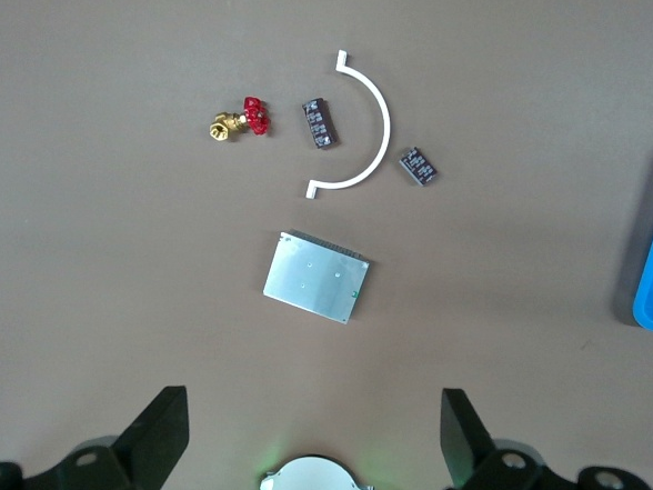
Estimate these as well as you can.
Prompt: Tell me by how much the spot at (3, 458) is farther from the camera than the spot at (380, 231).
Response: 18.1 centimetres more distance.

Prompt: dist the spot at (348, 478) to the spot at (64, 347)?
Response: My estimate is 52.6 centimetres.

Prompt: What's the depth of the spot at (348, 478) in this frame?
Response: That's 71.2 centimetres.

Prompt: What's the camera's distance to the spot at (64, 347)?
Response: Approximately 73.5 centimetres.

